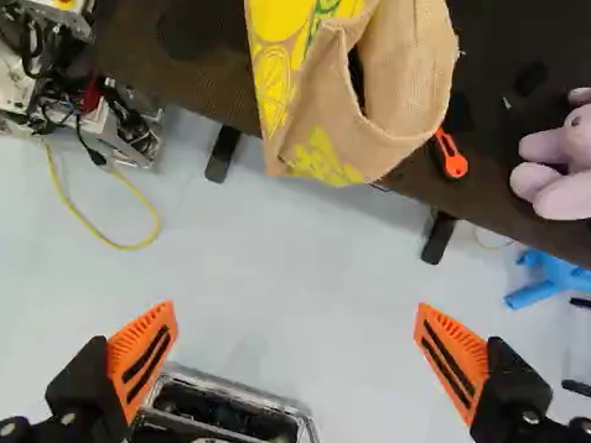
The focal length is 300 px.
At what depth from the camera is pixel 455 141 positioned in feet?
1.690

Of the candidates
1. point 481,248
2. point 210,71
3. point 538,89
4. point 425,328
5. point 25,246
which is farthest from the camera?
point 481,248

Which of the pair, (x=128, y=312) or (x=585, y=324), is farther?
(x=585, y=324)

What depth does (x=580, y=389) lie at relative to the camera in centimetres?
110.8

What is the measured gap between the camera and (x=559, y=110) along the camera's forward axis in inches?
21.36

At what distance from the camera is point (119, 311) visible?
100.6cm

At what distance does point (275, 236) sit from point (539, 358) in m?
1.196

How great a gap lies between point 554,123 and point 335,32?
1.871ft

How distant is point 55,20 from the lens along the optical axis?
0.615 meters

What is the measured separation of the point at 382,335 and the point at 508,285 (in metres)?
0.570

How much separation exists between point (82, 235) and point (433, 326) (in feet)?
3.889

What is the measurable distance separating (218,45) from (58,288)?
996 millimetres

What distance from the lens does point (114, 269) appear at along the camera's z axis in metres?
1.019

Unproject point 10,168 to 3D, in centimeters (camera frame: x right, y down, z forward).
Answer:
(-97.4, -17.8, 101.5)

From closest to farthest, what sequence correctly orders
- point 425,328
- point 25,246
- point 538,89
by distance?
point 425,328
point 538,89
point 25,246

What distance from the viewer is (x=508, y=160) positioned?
523 millimetres

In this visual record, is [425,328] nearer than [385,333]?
Yes

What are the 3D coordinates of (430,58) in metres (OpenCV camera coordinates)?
(0.097, -0.117, 0.223)

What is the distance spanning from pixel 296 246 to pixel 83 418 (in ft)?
3.278

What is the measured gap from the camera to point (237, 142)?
1.079 metres

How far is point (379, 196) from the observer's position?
3.757 feet

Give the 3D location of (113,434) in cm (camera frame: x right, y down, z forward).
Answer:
(-7.3, 8.5, 11.0)

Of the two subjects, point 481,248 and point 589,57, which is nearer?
point 589,57
